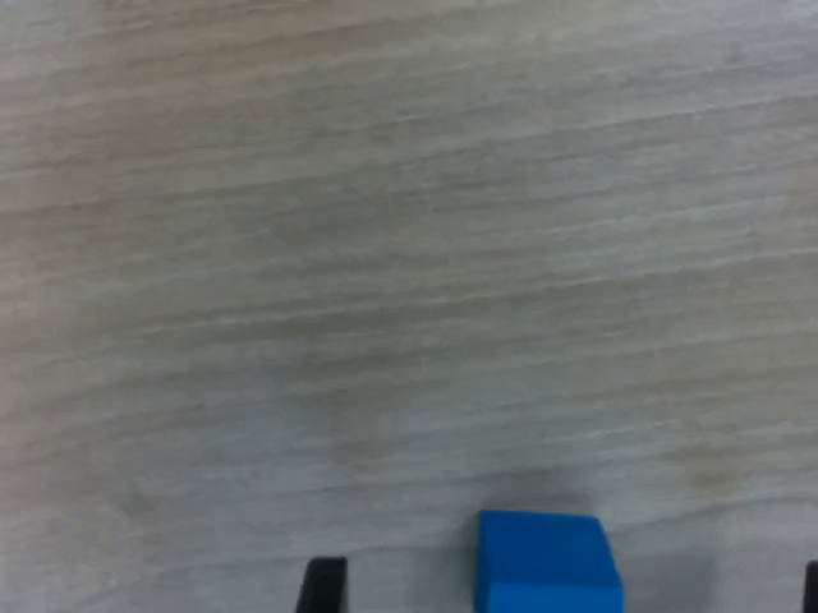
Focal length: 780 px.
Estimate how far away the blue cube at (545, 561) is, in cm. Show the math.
Real span ≈ 2.6 cm
Edge pixels: (478, 561), (614, 561)
Span in pixels = 614 - 478 = 136 px
Distance = focal length · real span / span in pixels = 780 · 2.6 / 136 = 14.9 cm
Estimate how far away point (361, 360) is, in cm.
15.9
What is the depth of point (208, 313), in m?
0.156
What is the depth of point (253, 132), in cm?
14.6
